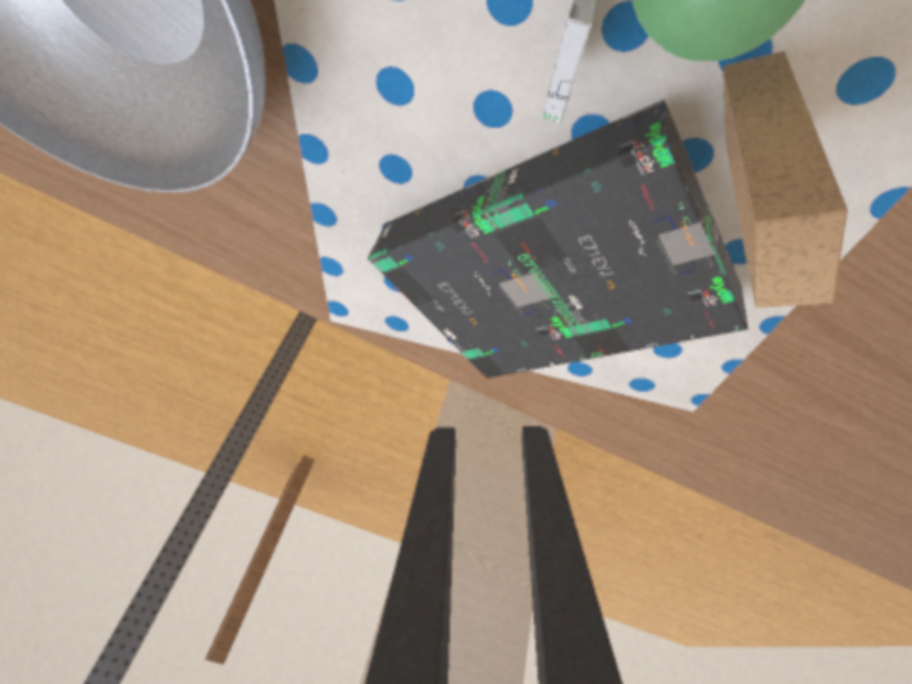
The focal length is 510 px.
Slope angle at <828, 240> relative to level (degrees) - 0 deg
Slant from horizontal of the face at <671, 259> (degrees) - 0 deg
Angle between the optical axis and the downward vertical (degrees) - 56 deg
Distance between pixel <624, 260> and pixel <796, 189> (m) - 0.112 meters
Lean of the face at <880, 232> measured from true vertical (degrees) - 88 deg
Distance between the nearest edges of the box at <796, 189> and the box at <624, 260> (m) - 0.017 meters
